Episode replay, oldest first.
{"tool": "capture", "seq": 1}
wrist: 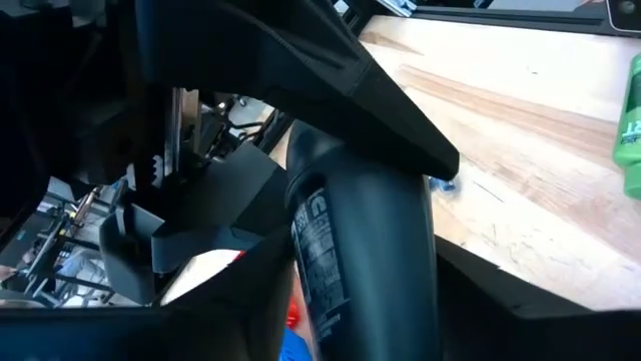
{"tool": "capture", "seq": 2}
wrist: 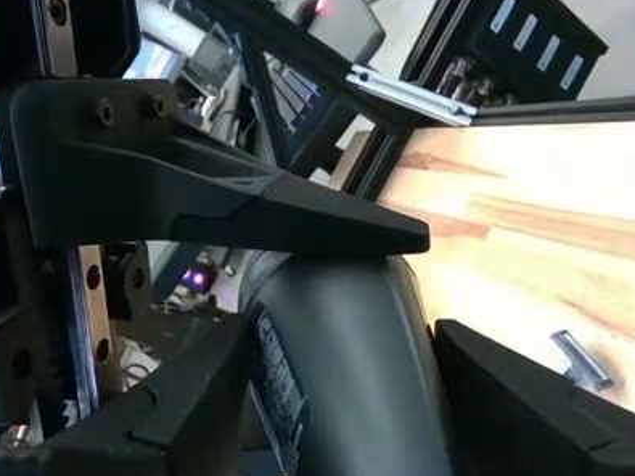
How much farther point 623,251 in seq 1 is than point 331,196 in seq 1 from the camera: 113 mm.
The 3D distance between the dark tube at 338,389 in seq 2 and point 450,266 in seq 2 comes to 388 mm.
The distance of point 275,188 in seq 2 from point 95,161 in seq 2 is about 33 mm.
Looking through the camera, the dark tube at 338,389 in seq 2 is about 80 mm away.
